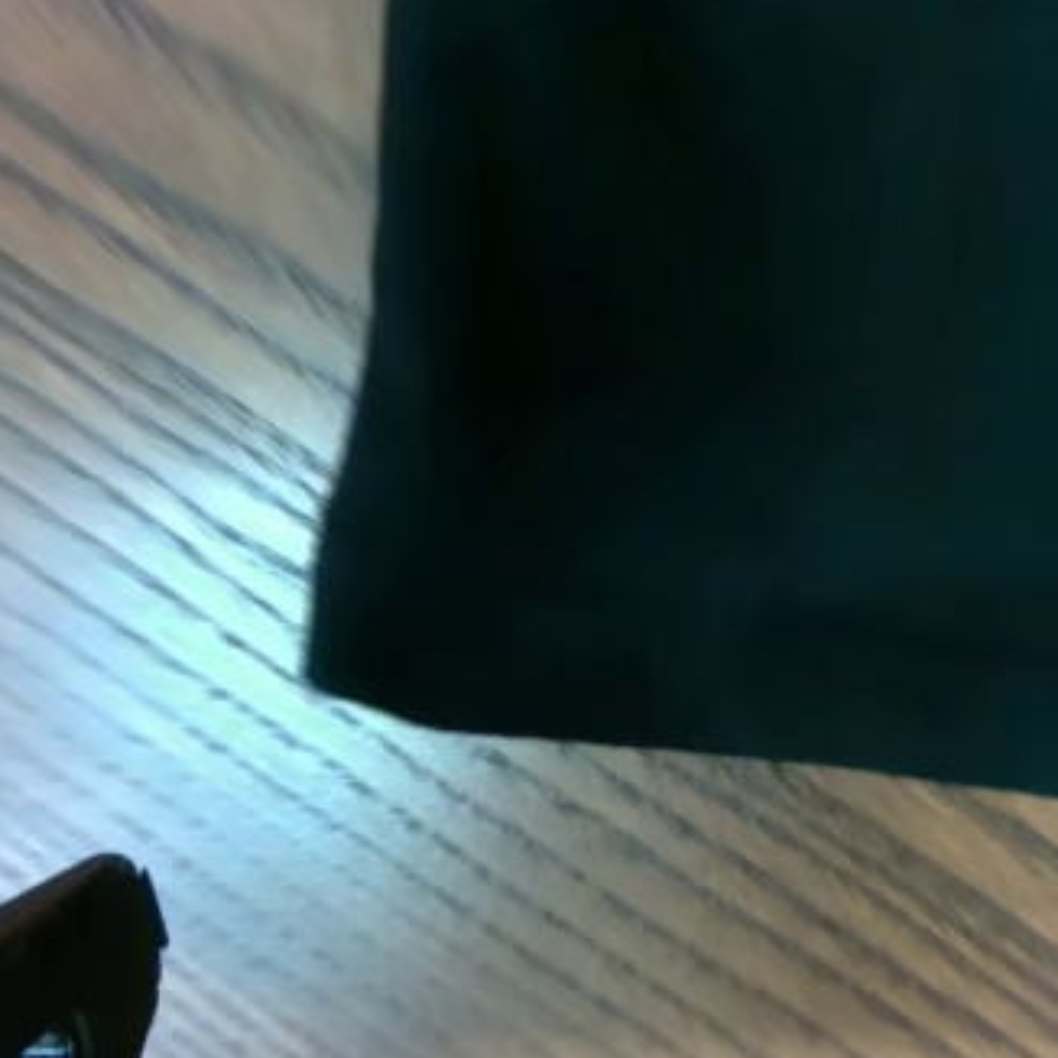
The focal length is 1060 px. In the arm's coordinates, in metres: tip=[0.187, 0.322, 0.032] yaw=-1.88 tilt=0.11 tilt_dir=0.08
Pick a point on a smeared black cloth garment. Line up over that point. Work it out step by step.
Smeared black cloth garment: pixel (1020, 404)
Going straight down, the gripper lands at: (647, 703)
Gap right in the picture ≈ 0.041 m
Gap up in the picture ≈ 0.038 m
Picture right, in the arm's axes = (cos(yaw), sin(yaw)) = (cos(-1.88), sin(-1.88)) = (-0.304, -0.953)
Picture up, in the arm's axes = (-sin(yaw), cos(yaw)) = (0.953, -0.304)
Move = gap right × picture right + gap up × picture up = 0.041 × (-0.304, -0.953) + 0.038 × (0.953, -0.304) = (0.024, -0.051) m
Goal = tip + move = (0.187, 0.322) + (0.024, -0.051) = (0.211, 0.271) m
Distance to move = √(0.024² + (-0.051)²) = 0.056 m
Already lined up (within 0.02 m)? 0.056 ≥ 0.02, so no
